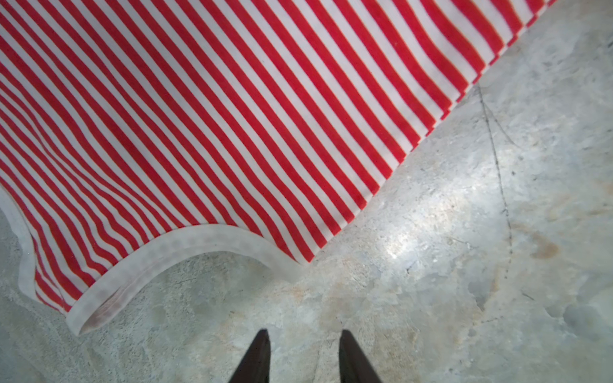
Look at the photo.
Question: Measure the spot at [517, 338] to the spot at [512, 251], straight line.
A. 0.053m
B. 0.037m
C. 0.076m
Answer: A

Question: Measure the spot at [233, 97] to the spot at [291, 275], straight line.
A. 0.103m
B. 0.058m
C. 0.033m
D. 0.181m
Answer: A

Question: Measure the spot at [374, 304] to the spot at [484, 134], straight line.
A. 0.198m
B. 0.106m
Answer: B

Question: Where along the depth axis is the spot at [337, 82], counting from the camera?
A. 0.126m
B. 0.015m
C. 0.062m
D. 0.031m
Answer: A

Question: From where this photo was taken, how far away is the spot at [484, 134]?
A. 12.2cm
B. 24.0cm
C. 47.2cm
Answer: A

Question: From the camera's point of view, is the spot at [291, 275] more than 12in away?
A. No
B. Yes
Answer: A

